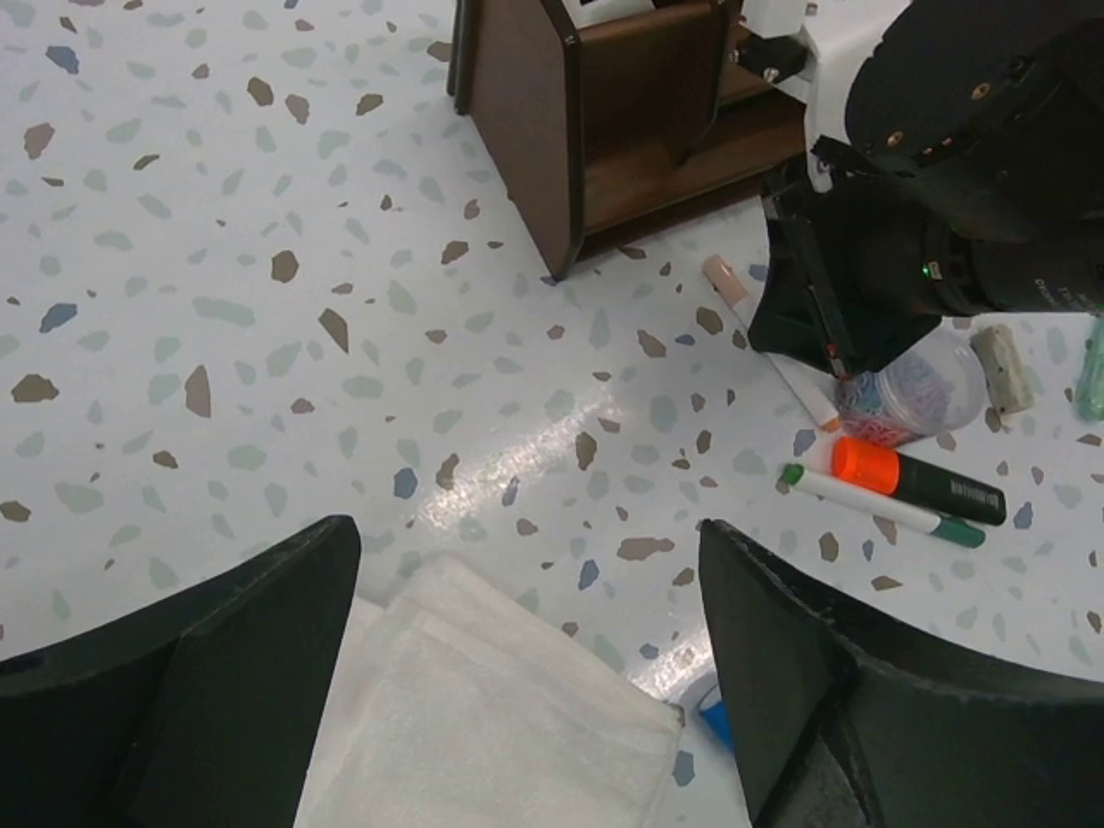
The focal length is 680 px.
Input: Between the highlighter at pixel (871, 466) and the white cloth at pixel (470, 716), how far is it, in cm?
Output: 25.0
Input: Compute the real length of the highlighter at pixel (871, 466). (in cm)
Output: 10.7
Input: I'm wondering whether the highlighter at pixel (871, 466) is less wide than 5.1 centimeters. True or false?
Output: true
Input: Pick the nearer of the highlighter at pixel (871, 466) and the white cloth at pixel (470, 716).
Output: white cloth
